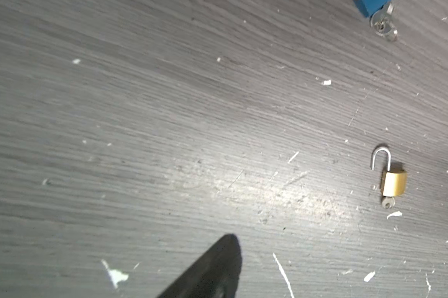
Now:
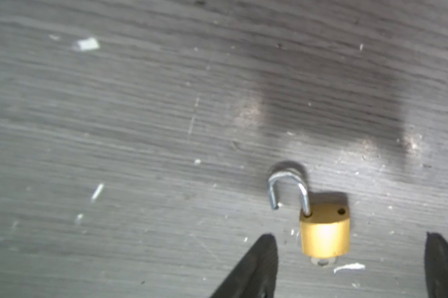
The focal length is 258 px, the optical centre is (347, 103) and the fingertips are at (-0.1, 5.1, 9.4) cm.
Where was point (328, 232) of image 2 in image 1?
[395, 179]
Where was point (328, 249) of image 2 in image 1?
[393, 190]
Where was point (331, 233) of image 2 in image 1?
[396, 179]
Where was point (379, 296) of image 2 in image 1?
[405, 239]
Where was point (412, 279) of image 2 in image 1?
[422, 224]
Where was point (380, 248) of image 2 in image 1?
[410, 199]
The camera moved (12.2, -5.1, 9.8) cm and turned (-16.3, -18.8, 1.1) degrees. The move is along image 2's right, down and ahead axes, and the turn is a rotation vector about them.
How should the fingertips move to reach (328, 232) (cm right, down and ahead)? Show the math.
In image 1: (395, 179)
Lens distortion: small
Without the rotation = (395, 179) rotated by (16.3, 18.8, -1.1) degrees = (489, 106)
Parallax in x = 489 − 328 = 161 px
Pixels from centre = 489 − 347 = 142 px
Depth = (focal length × move right − pixels from centre × move ahead) ÷ parallax = (258 × 12.2 − 142 × 9.8) ÷ 161 = (3147.6 − 1391.6) ÷ 161 = 1756 ÷ 161 = 10.9 cm
Right of the camera ≈ -0.8 cm
Down from the camera ≈ 5.1 cm
Offset = (right, down, depth) − fingertips = (-0.8, 5.1, 10.9) − (-0.1, 5.1, 9.4) = (-0.7, 0.0, 1.5) cm
Is that point where the fingertips would close? maybe
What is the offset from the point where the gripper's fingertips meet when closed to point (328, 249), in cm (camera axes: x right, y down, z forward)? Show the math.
In image 1: (393, 190)
Lens distortion: small
Without the rotation = (393, 190) rotated by (16.3, 18.8, -1.1) degrees = (486, 117)
Parallax in x = 486 − 328 = 158 px
Pixels from centre = 486 − 347 = 139 px
Depth = (focal length × move right − pixels from centre × move ahead) ÷ parallax = (258 × 12.2 − 139 × 9.8) ÷ 158 = (3147.6 − 1362.2) ÷ 158 = 1785.4 ÷ 158 = 11.3 cm
Right of the camera ≈ -0.9 cm
Down from the camera ≈ 6.0 cm
Offset = (right, down, depth) − fingertips = (-0.9, 6.0, 11.3) − (-0.1, 5.1, 9.4) = (-0.8, 0.9, 1.9) cm
Is that point where the fingertips would close? maybe
